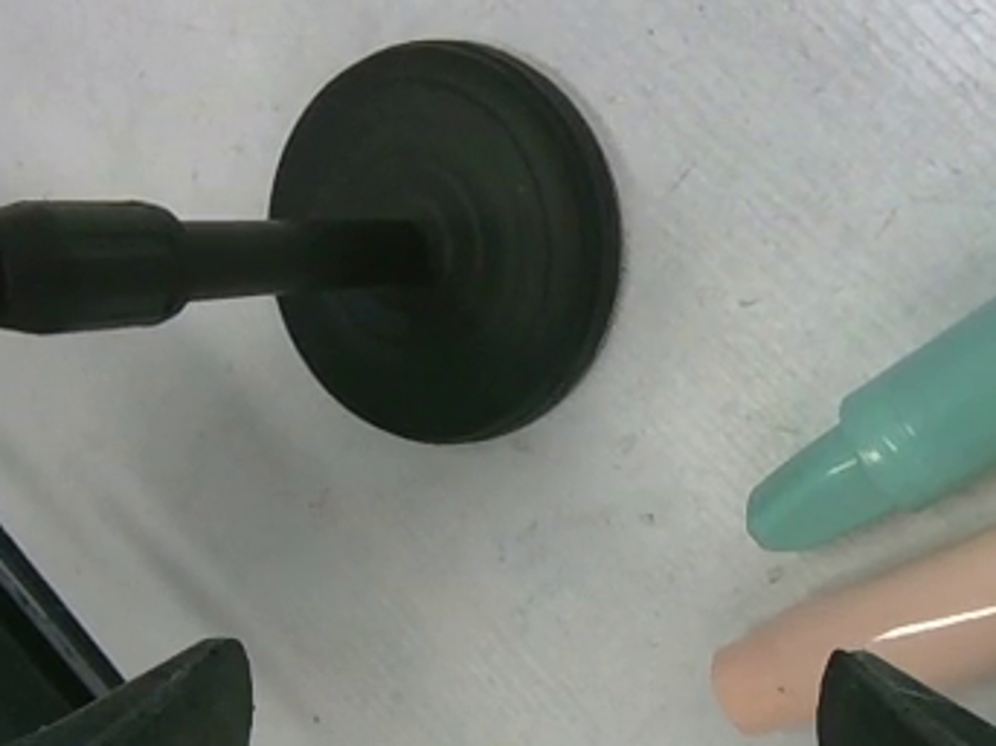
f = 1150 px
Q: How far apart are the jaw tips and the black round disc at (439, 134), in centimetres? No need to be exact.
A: I'd put it at 20 cm.
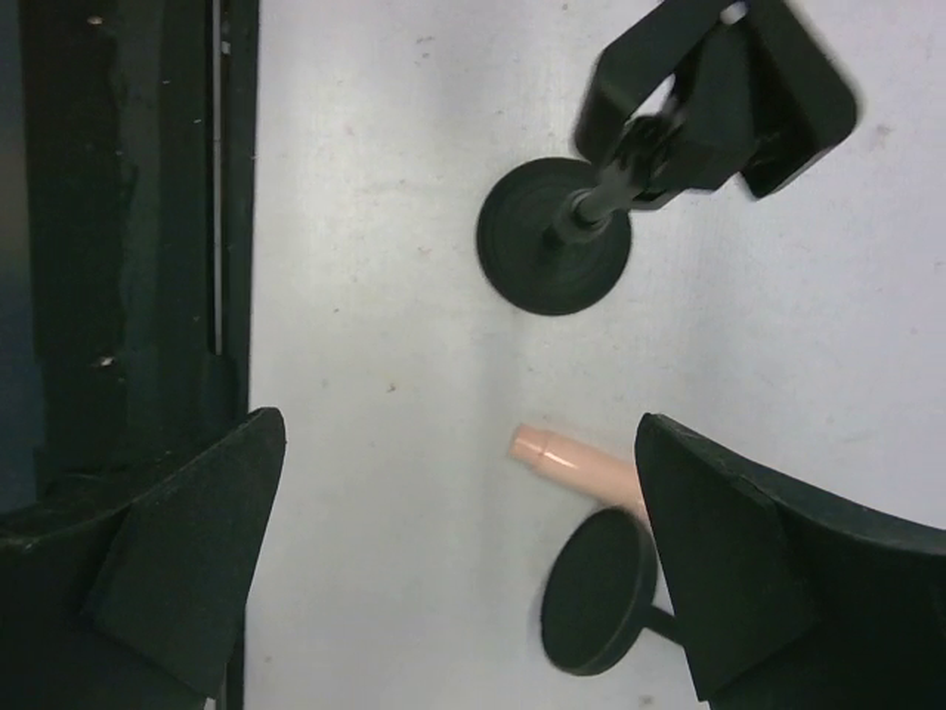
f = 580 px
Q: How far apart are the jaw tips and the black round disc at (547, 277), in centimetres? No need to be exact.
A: I'd put it at 27 cm.
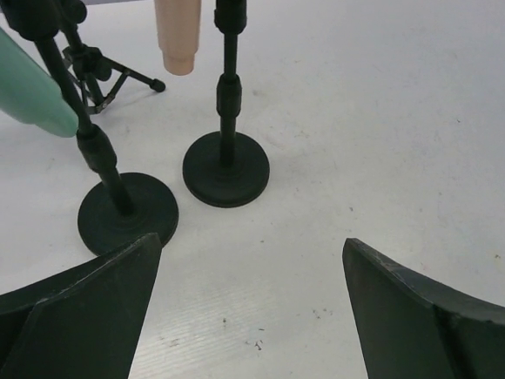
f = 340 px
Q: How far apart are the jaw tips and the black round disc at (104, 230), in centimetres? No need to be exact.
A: I'd put it at 27 cm.
